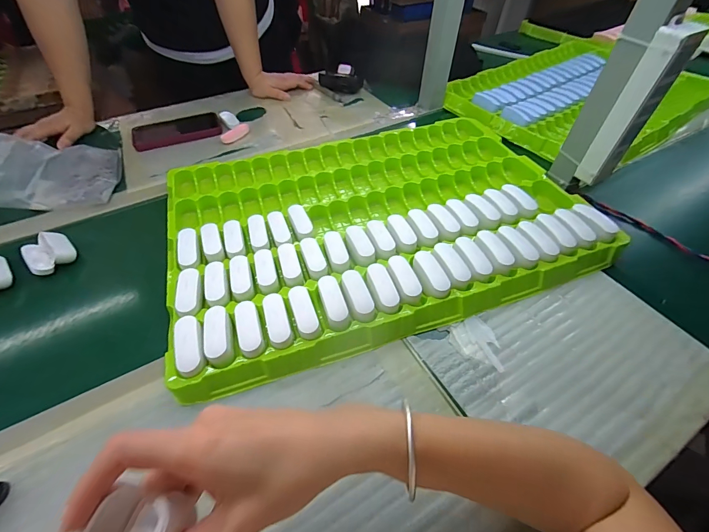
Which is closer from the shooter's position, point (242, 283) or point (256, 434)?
point (256, 434)

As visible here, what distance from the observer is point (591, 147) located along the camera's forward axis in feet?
1.588

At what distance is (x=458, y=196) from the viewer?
1.784 ft

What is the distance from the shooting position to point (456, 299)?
38.8 cm

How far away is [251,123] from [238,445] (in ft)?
2.256

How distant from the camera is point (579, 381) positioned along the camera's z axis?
1.141ft

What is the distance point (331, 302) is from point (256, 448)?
0.680ft

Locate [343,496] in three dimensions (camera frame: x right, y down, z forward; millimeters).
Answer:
(-9, 198, 286)

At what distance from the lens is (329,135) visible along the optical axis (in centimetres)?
68.1

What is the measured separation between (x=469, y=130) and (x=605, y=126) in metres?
0.252

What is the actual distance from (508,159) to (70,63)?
0.856 metres

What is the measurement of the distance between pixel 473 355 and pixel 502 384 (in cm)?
3.9

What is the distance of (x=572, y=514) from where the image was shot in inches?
8.30

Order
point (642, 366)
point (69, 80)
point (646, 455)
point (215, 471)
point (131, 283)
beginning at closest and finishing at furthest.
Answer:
point (215, 471), point (646, 455), point (642, 366), point (131, 283), point (69, 80)

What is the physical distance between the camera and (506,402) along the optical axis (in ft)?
1.094

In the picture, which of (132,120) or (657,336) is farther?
(132,120)

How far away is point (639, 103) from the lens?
1.357 ft

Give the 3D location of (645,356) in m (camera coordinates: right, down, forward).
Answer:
(0.320, 0.100, 0.367)

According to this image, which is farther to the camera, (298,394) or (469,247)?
(469,247)

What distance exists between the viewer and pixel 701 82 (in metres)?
0.795

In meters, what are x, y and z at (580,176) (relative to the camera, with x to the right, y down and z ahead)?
(0.348, -0.138, 0.514)

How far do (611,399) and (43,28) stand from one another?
3.396 feet

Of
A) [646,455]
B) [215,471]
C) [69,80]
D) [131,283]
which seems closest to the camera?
[215,471]
